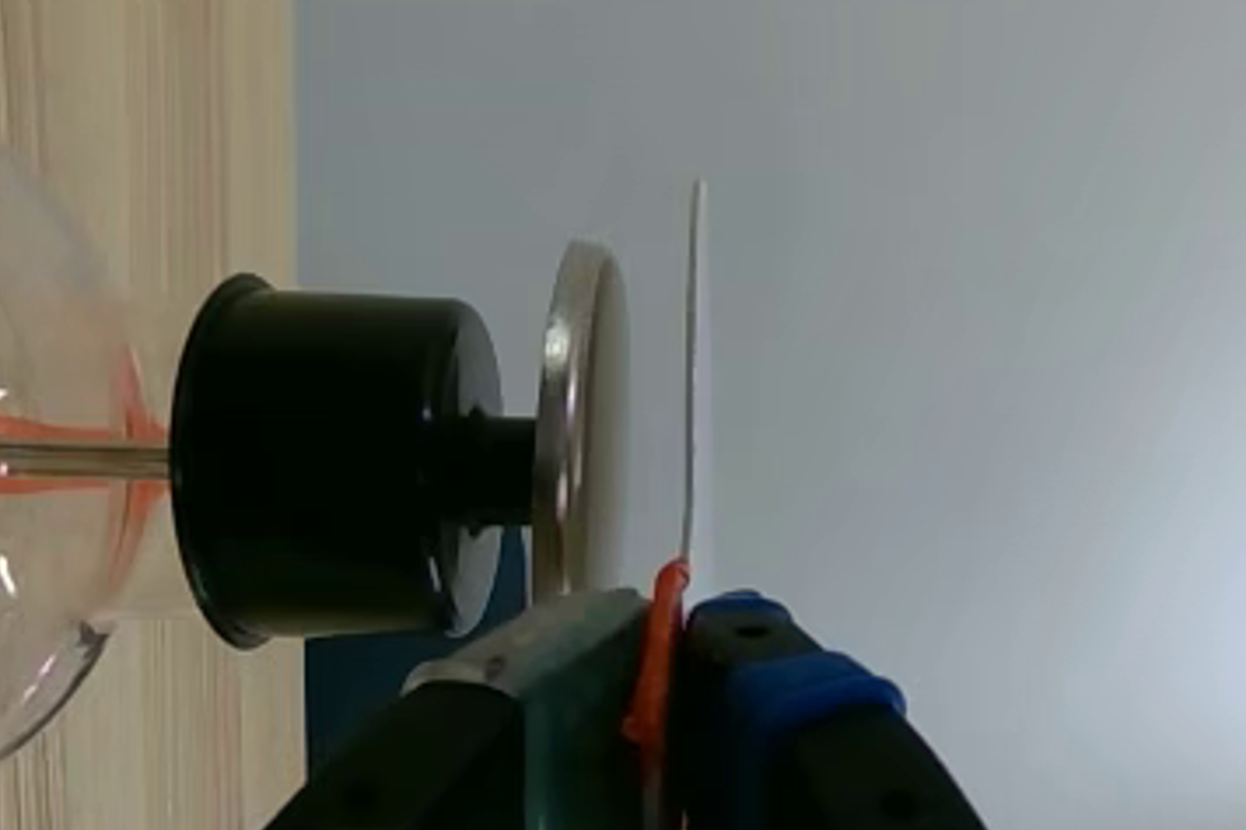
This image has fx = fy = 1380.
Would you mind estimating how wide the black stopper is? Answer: 35 millimetres.
